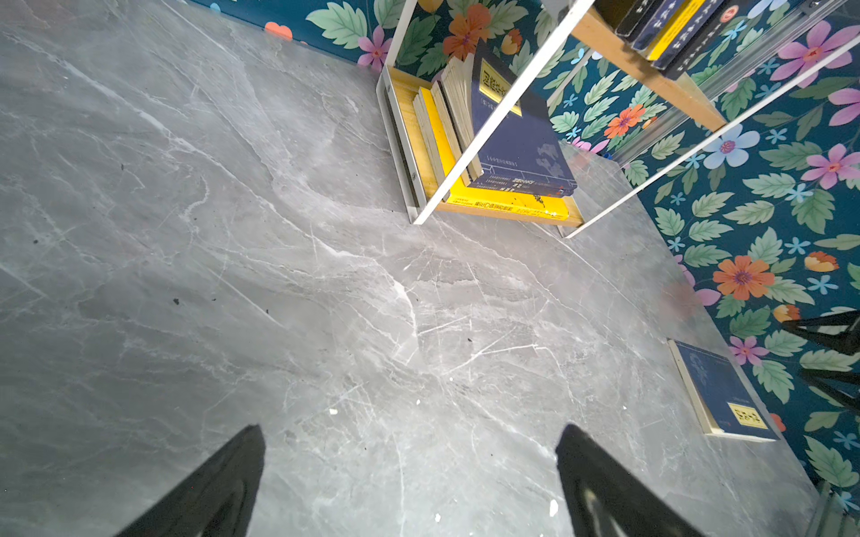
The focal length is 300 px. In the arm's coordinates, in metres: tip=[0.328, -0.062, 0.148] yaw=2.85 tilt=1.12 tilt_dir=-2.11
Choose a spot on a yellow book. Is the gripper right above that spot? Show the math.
Yellow book: pixel (509, 202)
Going straight down, the gripper lands at: (315, 469)
Gap right in the image ≈ 0.170 m
Gap up in the image ≈ 0.249 m
Image right, in the arm's axes = (cos(yaw), sin(yaw)) = (cos(2.85), sin(2.85)) = (-0.958, 0.287)
Image up, in the arm's axes = (-sin(yaw), cos(yaw)) = (-0.287, -0.958)
Move = gap right × image right + gap up × image up = 0.170 × (-0.958, 0.287) + 0.249 × (-0.287, -0.958) = (-0.234, -0.190) m
Target = tip + move = (0.328, -0.062) + (-0.234, -0.190) = (0.094, -0.252) m
Distance to move = √((-0.234)² + (-0.190)²) = 0.301 m
Lined up (within 0.02 m)? 0.301 ≥ 0.02, so no
